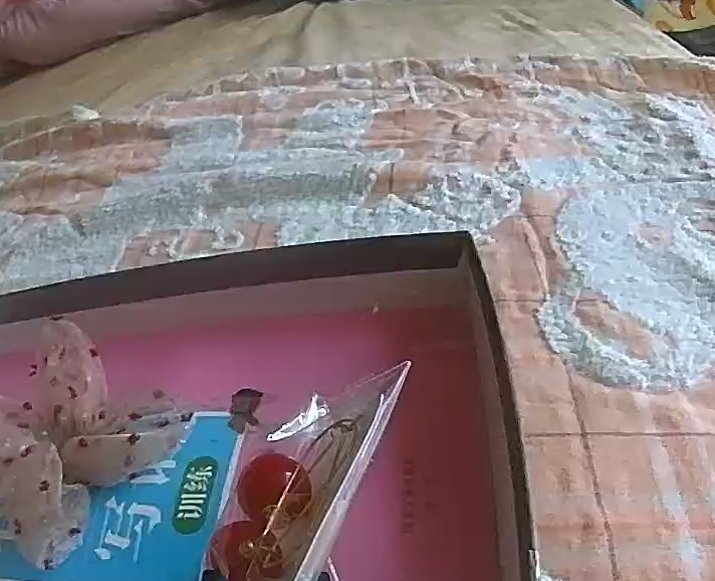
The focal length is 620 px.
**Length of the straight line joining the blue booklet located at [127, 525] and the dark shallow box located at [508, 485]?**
13.7cm

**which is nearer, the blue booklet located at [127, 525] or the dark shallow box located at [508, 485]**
The dark shallow box

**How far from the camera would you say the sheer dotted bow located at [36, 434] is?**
21.7cm

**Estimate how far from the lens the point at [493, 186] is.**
38.2cm

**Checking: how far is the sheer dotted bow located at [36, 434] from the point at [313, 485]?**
15.1cm

